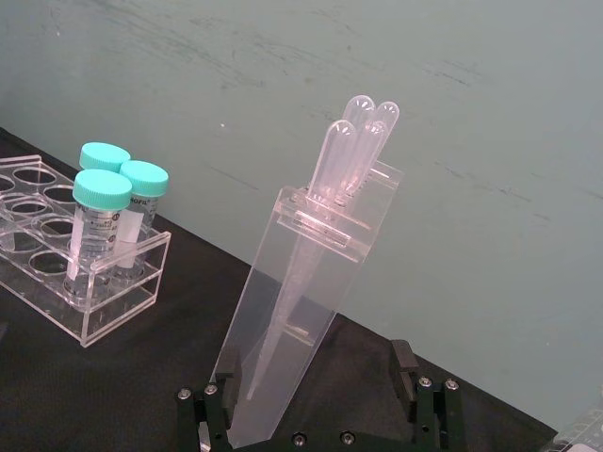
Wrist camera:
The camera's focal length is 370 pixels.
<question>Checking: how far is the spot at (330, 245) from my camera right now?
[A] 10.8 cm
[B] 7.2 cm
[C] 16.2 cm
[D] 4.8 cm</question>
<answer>C</answer>
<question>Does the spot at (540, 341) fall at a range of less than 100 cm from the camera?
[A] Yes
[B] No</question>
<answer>A</answer>
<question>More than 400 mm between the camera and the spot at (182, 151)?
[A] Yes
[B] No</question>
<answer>A</answer>
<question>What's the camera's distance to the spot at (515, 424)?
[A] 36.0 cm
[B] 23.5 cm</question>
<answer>A</answer>
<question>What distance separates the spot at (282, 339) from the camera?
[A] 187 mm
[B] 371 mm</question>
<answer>A</answer>
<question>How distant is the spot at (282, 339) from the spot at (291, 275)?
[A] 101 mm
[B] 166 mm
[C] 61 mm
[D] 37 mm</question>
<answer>D</answer>
